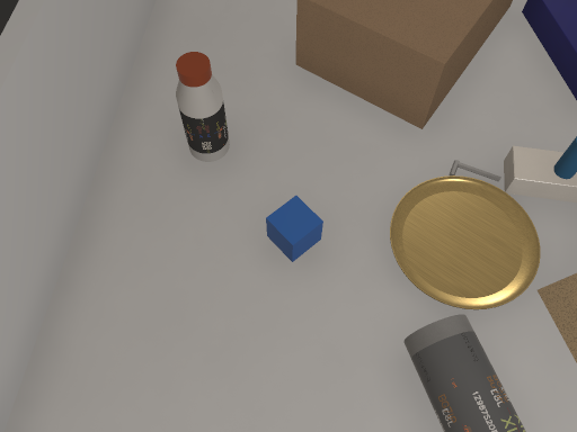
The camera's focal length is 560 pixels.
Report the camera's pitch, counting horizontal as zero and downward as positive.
about 61°
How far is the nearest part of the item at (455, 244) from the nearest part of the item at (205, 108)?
about 185 millimetres
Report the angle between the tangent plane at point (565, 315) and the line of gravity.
about 58°
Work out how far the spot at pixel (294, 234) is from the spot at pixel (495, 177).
about 225 millimetres
